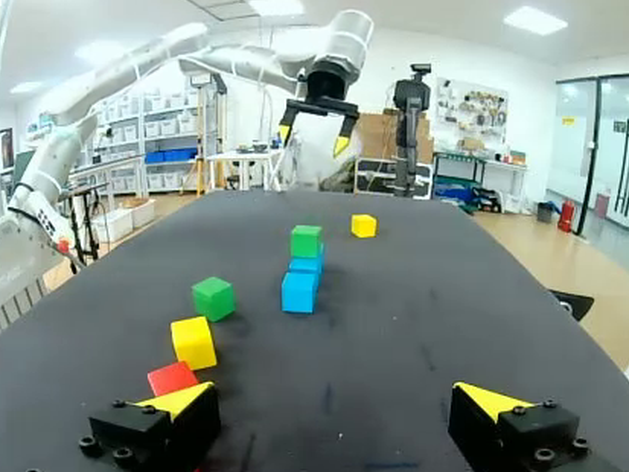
Measured from the camera, point x=573, y=198 is 3.63 meters away.
The camera is separated from point x=210, y=230 by 0.56 meters.
Point x=291, y=6 lies at roughly 3.44 meters from the camera.
